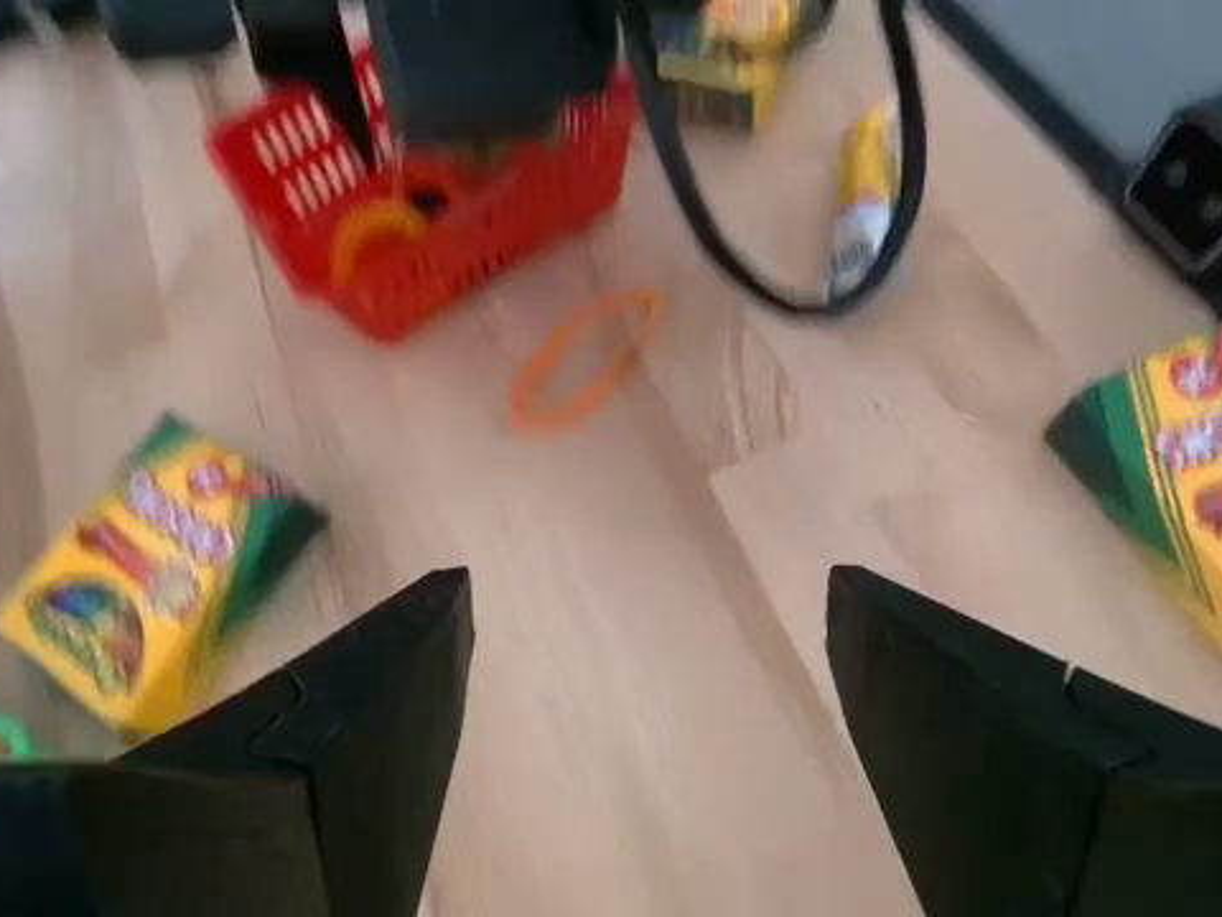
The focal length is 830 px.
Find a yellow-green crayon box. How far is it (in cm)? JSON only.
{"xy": [156, 574], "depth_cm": 28.8}
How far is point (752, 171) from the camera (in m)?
0.361
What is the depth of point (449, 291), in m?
0.345
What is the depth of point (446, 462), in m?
0.321
